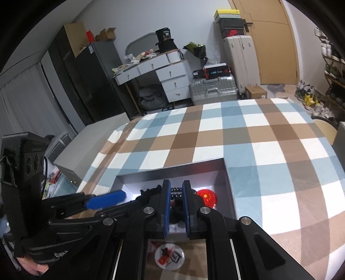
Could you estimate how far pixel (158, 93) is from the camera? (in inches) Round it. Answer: Approx. 69 inches
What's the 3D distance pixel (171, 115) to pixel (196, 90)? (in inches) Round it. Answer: Approx. 35 inches
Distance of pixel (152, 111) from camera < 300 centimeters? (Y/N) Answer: Y
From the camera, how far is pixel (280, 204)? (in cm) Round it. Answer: Approx. 14 centimeters
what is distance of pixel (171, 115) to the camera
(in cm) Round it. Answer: Approx. 48 centimeters
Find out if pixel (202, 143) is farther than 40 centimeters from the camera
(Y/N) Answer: N
